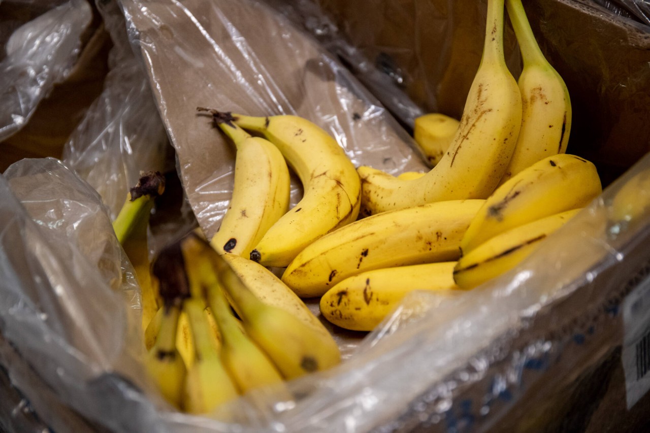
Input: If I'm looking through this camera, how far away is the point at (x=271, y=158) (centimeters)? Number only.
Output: 66.2
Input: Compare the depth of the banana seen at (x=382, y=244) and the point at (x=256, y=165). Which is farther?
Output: point at (x=256, y=165)
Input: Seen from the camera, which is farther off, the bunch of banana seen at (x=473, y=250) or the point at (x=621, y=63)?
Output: point at (x=621, y=63)
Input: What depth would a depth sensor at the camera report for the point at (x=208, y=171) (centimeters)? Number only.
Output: 70.3
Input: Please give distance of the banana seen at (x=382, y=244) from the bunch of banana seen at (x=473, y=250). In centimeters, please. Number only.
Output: 8.0
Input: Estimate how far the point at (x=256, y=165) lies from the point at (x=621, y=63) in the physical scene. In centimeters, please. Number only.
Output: 32.2
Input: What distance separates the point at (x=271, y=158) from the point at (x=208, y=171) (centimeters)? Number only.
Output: 7.8
